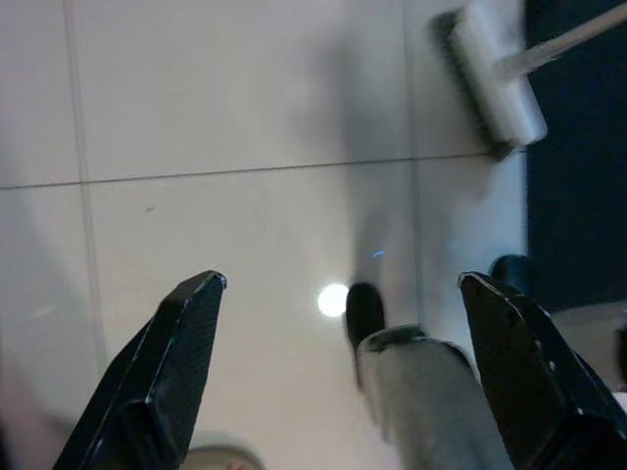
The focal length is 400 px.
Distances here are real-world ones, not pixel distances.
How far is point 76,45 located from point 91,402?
2.586 ft

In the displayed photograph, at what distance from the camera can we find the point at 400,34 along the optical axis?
0.625 metres

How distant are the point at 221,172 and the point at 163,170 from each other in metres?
0.099

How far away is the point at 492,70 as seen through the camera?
1.998 feet

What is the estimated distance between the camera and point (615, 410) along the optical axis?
2.57 inches

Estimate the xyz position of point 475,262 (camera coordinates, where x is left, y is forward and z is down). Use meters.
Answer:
(-0.265, 0.647, 0.048)

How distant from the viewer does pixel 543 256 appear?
63.8 centimetres

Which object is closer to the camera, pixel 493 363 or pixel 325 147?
pixel 493 363

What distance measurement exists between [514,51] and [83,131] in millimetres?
708

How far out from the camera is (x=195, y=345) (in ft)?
0.280

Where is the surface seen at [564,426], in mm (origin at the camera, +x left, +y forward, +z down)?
(-43, 67, 33)

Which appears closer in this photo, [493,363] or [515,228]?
[493,363]

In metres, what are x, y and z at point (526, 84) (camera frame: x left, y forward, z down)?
(-0.331, 0.610, -0.231)

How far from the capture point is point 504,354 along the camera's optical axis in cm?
8.8

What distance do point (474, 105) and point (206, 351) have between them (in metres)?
0.650

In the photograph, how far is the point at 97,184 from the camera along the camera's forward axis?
2.181ft

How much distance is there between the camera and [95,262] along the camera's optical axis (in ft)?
2.200

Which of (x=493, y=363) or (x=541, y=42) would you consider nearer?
(x=493, y=363)

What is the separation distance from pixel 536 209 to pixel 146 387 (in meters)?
0.691

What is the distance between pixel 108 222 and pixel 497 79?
669 millimetres

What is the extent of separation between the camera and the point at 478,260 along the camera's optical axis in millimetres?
645
